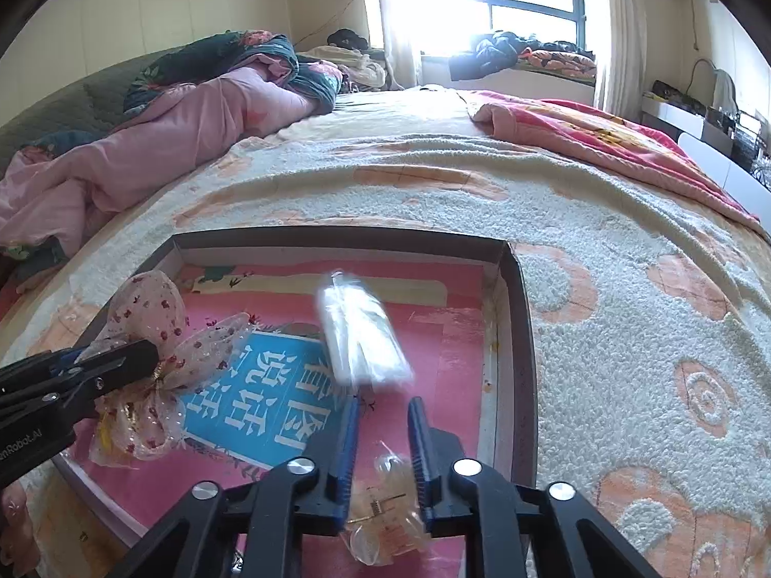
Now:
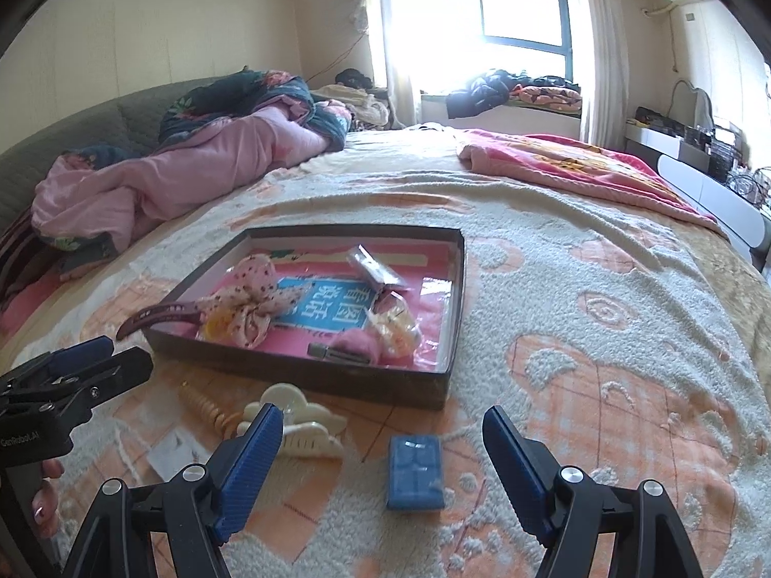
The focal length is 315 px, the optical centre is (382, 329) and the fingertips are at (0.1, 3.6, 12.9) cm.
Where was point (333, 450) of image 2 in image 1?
out of view
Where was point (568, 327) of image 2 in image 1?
[669, 446]
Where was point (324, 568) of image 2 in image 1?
out of view
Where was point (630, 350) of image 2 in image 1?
[731, 474]
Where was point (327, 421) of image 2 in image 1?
out of view
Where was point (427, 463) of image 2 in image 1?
out of view
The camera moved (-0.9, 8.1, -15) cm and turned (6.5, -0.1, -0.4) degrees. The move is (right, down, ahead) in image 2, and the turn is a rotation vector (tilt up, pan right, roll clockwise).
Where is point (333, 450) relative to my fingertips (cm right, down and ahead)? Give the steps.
Same point in image 1: out of view, so can't triangulate
Depth by eye ~ 17.9 cm
Right of the camera ~ -3.0 cm
Down from the camera ~ 7.3 cm
From the fingertips = (right, down, depth) - fingertips = (-3.0, 7.3, 17.9) - (0.1, 3.6, 12.9) = (-3.1, 3.7, 5.0) cm
Between the fingers? no
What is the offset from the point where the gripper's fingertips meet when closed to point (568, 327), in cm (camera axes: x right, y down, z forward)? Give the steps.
Same point in image 1: (669, 446)
Lens distortion: too large to triangulate
Depth by eye ~ 25.4 cm
Right of the camera ~ 17.2 cm
Down from the camera ~ -0.1 cm
From the fingertips = (right, down, depth) - fingertips = (17.2, -0.1, 25.4) - (0.1, 3.6, 12.9) = (17.1, -3.7, 12.5) cm
Between the fingers? no
